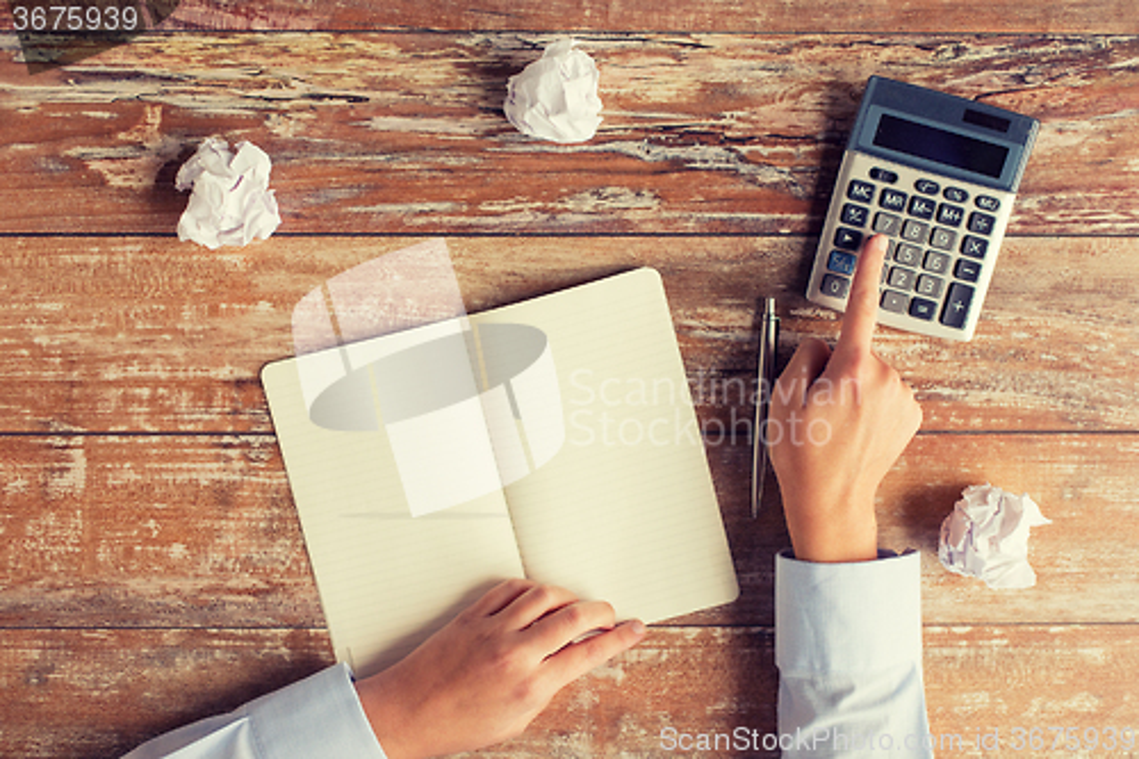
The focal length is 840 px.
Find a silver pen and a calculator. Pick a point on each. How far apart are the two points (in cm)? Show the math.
Silver pen: pixel (764, 400), depth: about 53.4 cm
Calculator: pixel (923, 203), depth: about 50.8 cm
Offset in the image plane: about 14.9 cm
Depth offset = 53.4 - 50.8 = 2.6 cm
Distance = sqrt(offset in the image plane^2 + depth offset^2) = sqrt(14.9^2 + 2.6^2) = 15.1 cm
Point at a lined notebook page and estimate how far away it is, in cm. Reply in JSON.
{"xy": [623, 461], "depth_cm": 53.8}
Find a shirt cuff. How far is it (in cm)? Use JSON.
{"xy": [846, 614], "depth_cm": 50.8}
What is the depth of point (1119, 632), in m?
0.544
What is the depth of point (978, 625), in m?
0.545
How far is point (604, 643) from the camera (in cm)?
52.5
